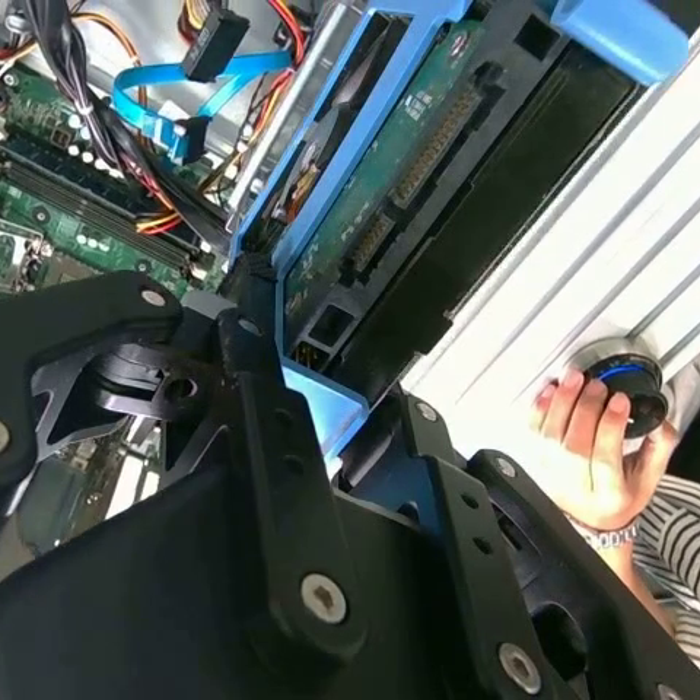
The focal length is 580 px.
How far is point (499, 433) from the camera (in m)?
0.496
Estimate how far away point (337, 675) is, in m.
0.060
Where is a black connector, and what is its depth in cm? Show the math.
Pixel: (225, 29)
Edges: (197, 37), (231, 56)
Size in the image = sqrt((231 - 197)**2 + (56 - 37)**2) = 39 px
Real size ~ 1.3 cm
Distance from the camera = focal length * real size / size in the image = 580 * 1.3 / 39 = 19.3 cm
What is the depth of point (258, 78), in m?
0.326
